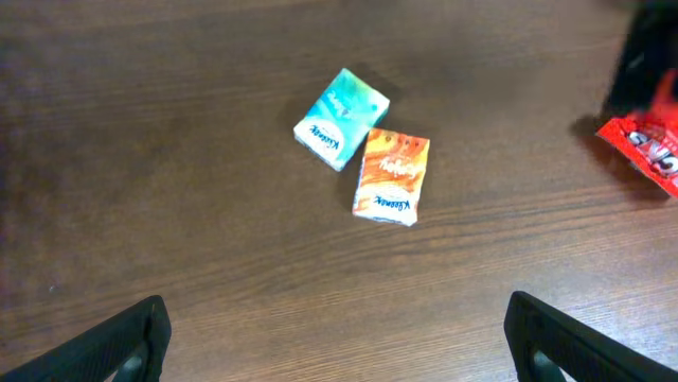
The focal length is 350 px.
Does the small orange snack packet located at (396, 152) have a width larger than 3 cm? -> Yes.
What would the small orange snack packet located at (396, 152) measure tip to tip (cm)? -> Somewhere around 8 cm.
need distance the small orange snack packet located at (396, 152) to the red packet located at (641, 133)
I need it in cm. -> It's about 23 cm.
